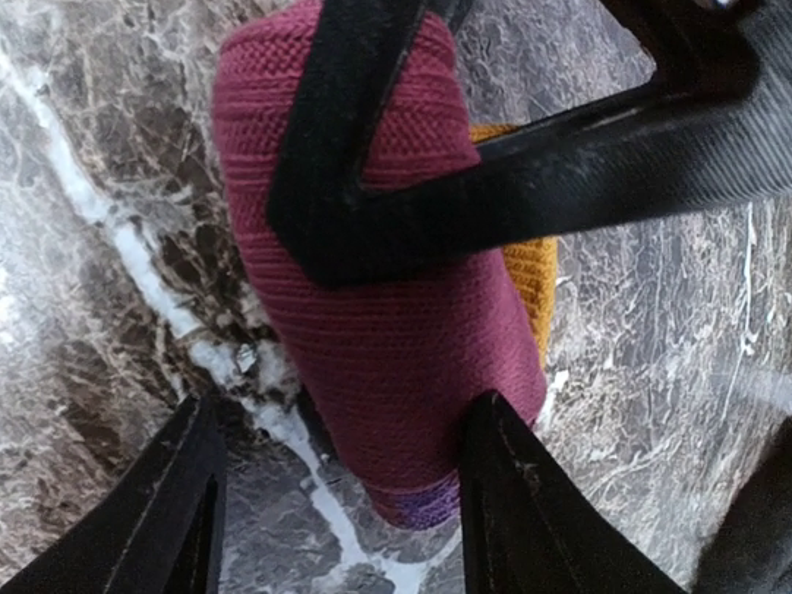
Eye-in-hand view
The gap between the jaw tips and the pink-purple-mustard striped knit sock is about 1.6 cm.
